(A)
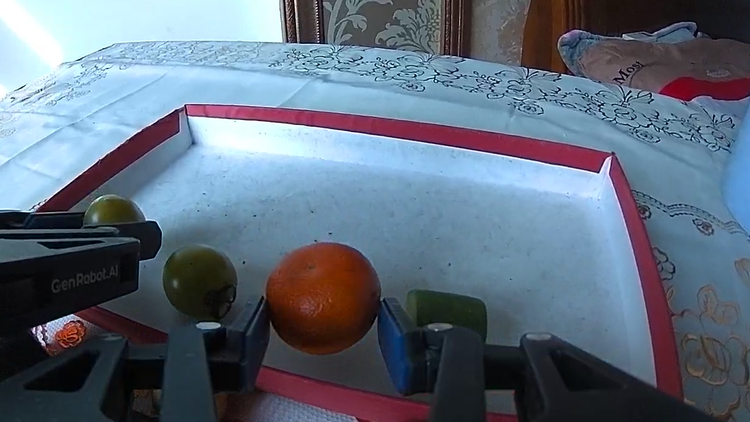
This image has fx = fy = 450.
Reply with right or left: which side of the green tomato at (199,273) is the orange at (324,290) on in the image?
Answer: right
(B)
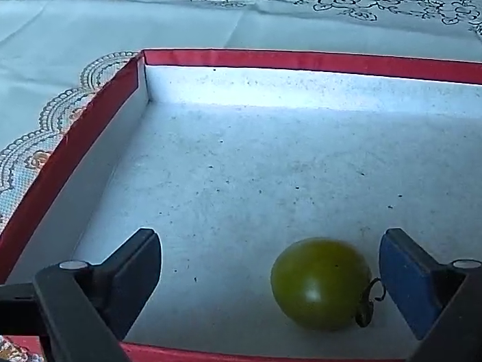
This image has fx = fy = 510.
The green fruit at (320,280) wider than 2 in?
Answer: no
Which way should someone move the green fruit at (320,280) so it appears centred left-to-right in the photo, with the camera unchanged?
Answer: left
